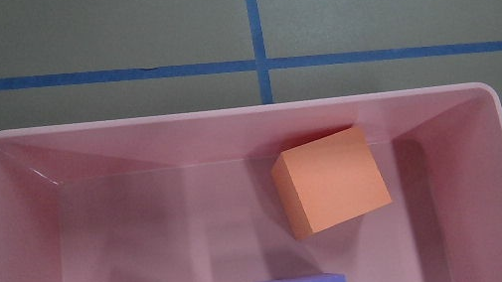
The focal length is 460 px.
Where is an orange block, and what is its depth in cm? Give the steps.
Pixel: (329, 182)
Opposite edges: (312, 142), (344, 221)
Apparent size = √((344 - 312)² + (221 - 142)²) = 85 px
True size ≈ 6.1 cm
Depth = focal length · true size / apparent size = 460 · 6.1 / 85 = 33.0 cm
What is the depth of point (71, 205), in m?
0.354
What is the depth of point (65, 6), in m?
0.392
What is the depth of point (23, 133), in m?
0.267
